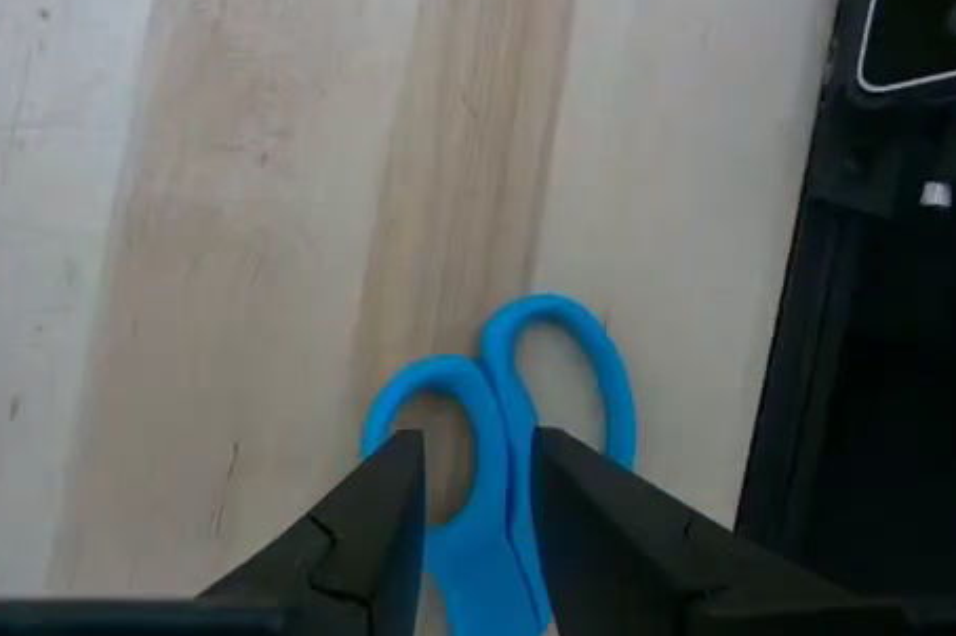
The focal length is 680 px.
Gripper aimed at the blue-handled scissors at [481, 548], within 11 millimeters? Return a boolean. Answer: false
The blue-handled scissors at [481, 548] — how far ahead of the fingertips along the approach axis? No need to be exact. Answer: about 0.01 meters
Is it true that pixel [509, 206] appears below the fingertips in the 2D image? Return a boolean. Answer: false
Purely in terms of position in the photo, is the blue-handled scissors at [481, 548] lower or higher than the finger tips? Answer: lower
